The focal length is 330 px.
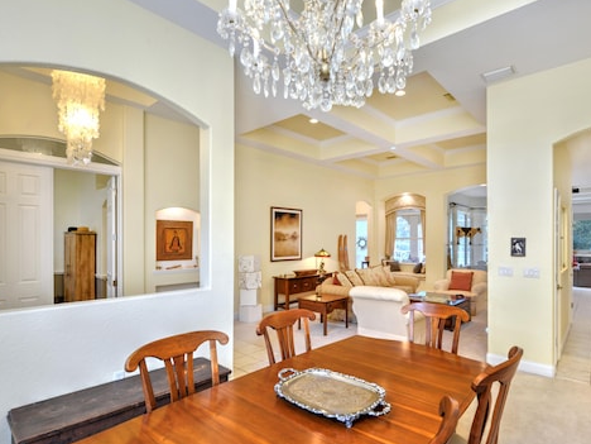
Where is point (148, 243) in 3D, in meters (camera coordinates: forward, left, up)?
(4.87, 1.98, -0.31)

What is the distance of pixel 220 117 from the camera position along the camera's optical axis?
10.8ft

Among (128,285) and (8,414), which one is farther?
(128,285)

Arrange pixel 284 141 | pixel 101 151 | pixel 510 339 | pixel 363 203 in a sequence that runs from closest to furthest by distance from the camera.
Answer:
pixel 510 339, pixel 101 151, pixel 284 141, pixel 363 203

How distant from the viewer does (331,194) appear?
817 cm

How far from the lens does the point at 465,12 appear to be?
9.03ft

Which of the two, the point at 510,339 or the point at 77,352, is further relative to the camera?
the point at 510,339

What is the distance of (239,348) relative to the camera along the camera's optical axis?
4.50 meters

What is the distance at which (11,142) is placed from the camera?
398 centimetres

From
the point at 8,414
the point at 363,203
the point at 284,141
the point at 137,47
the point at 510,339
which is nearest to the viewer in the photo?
the point at 8,414

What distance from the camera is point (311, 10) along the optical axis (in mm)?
2227

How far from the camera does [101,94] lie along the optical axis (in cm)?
352

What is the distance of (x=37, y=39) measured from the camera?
2413 millimetres

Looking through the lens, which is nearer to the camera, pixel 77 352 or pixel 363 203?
pixel 77 352

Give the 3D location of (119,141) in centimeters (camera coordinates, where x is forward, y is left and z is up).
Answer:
(466, 222, 102)

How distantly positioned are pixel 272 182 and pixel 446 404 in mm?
6296

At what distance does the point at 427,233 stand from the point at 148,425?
307 inches

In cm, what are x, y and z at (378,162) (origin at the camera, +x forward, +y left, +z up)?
(855, -218, 152)

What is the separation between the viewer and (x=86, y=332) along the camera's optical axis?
2495 millimetres

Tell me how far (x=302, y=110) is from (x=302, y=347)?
315cm

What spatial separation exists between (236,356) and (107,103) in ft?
11.6

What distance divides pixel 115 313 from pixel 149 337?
13.0 inches

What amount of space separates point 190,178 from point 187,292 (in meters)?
2.74
